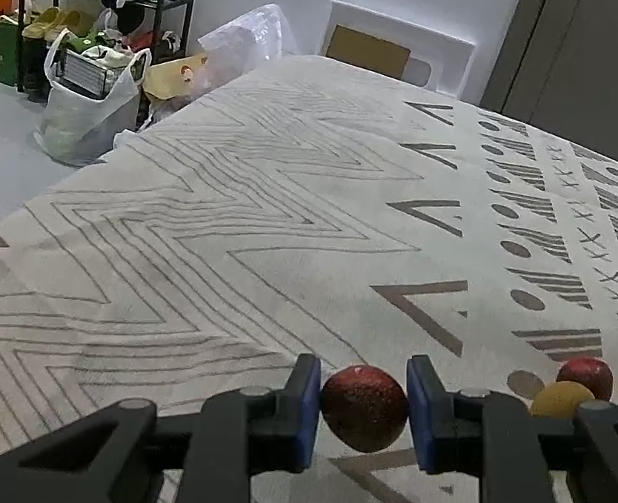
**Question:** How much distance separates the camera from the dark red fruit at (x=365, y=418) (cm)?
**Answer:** 12.6 cm

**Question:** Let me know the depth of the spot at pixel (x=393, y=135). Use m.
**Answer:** 0.383 m

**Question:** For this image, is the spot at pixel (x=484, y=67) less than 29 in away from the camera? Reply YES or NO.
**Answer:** NO

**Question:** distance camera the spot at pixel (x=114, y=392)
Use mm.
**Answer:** 174 mm

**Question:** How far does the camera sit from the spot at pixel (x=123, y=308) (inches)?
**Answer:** 8.0 in

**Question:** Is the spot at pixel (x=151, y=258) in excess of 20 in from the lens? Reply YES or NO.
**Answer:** NO

